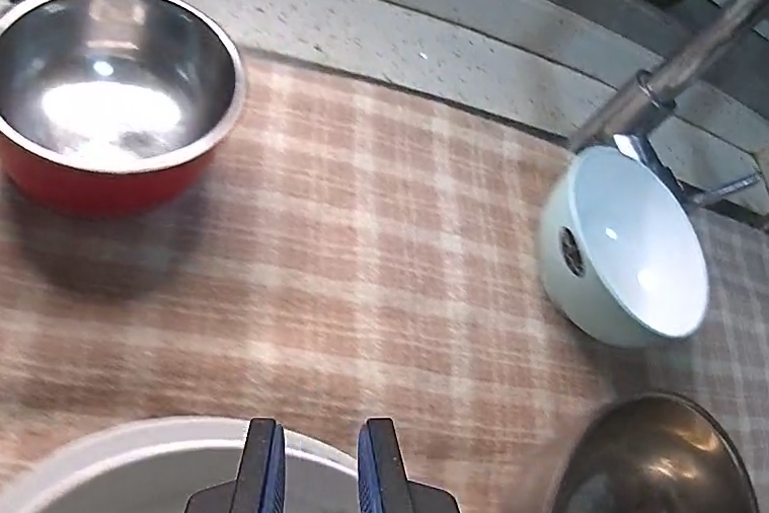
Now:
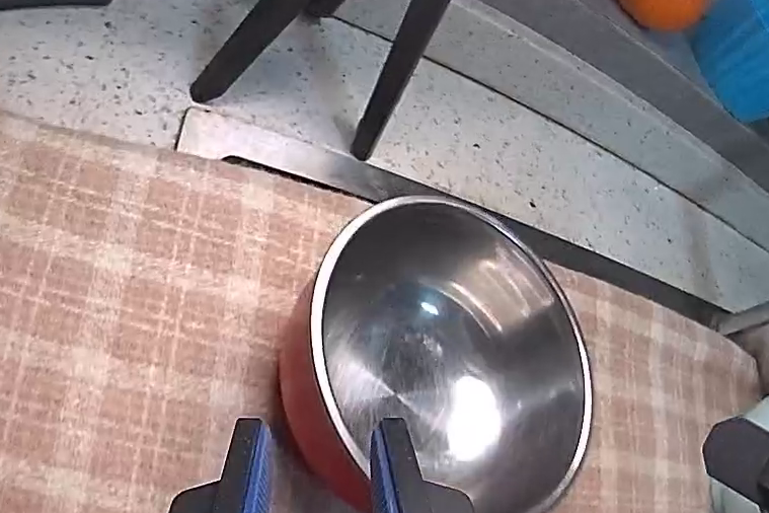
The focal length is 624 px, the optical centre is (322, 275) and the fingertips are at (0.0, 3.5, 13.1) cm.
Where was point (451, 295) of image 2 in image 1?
[110, 51]
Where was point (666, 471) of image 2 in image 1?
[459, 247]
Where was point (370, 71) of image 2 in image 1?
out of view
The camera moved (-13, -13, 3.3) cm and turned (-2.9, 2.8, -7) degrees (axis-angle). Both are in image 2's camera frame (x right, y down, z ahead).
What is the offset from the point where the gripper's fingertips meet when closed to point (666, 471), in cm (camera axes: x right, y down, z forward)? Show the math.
Same point in image 1: (459, 247)
Lens distortion: too large to triangulate
Estimated depth: about 29.2 cm
Right of the camera: about 18.8 cm
Down from the camera: about 10.8 cm
From the fingertips = (right, down, depth) - fingertips = (18.8, 10.8, 29.2) - (0.0, 3.5, 13.1) = (18.8, 7.3, 16.1) cm
Would closing now pinch that exact spot? no
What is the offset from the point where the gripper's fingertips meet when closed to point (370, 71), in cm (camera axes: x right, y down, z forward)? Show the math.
Same point in image 1: out of view, so can't triangulate
Estimated depth: about 33.8 cm
Right of the camera: about 2.7 cm
Down from the camera: about -11.5 cm
From the fingertips = (right, down, depth) - fingertips = (2.7, -11.5, 33.8) - (0.0, 3.5, 13.1) = (2.7, -15.0, 20.7) cm
Would closing now pinch that exact spot? no
